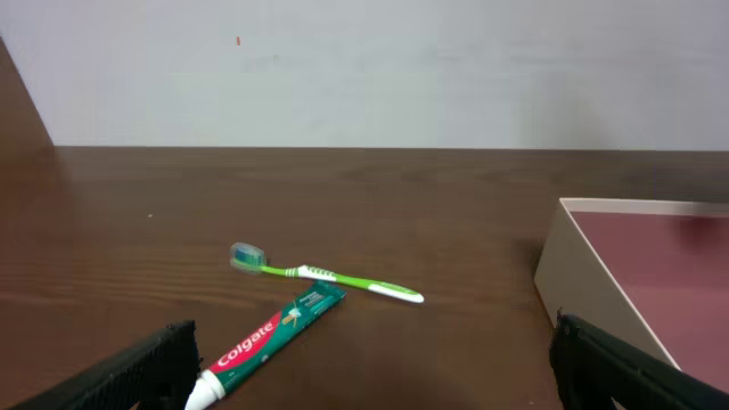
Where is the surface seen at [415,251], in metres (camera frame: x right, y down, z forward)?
(0.050, 0.048, 0.390)

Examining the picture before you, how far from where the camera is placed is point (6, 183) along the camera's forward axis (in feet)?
1.710

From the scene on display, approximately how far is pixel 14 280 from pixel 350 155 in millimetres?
426

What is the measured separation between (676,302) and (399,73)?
16.94 inches

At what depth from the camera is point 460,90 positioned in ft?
1.851

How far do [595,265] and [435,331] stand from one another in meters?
0.129

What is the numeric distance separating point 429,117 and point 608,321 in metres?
0.426

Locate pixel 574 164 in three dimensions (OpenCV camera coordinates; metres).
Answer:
(0.318, -0.064, 0.565)

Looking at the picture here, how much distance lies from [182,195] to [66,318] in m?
0.211

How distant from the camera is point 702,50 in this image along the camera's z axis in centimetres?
52.0

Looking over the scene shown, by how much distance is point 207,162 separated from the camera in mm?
579

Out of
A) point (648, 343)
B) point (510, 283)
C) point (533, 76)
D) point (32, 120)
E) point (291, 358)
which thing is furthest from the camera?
point (32, 120)

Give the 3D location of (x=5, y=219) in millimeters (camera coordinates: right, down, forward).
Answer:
(-441, 16, 445)

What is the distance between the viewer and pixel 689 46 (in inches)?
20.34

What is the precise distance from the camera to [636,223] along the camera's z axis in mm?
309

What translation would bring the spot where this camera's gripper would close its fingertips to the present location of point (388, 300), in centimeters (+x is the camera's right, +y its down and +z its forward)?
(2.0, 5.1, 23.6)

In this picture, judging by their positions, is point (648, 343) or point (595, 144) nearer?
point (648, 343)

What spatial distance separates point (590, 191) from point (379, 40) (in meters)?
0.359

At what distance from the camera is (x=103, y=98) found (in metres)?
0.592

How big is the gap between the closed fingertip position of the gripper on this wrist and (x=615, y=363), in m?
0.055

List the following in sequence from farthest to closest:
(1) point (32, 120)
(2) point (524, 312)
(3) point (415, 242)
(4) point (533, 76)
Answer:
(1) point (32, 120)
(4) point (533, 76)
(3) point (415, 242)
(2) point (524, 312)

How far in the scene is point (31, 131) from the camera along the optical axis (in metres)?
0.602

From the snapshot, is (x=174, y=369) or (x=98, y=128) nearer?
(x=174, y=369)

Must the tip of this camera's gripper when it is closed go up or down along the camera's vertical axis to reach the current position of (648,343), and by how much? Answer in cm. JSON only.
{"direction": "down", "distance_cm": 3.6}

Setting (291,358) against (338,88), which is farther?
(338,88)

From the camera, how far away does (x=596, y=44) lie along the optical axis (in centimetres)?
52.1

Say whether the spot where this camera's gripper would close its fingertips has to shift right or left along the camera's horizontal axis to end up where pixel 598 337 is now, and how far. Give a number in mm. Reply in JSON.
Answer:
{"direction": "right", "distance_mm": 50}
